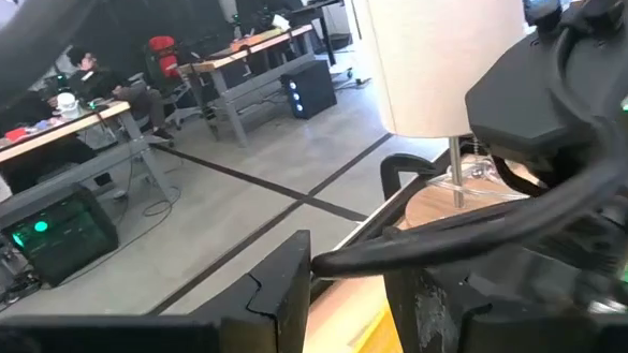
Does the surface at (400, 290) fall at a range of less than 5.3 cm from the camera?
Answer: no
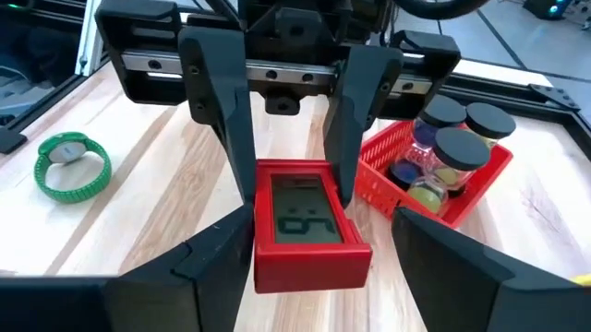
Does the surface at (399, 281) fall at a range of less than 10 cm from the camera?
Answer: no
